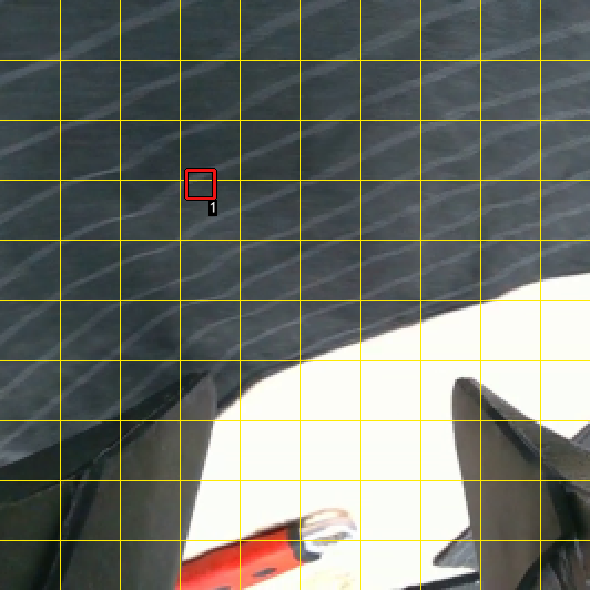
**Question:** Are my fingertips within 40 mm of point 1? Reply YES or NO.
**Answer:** NO

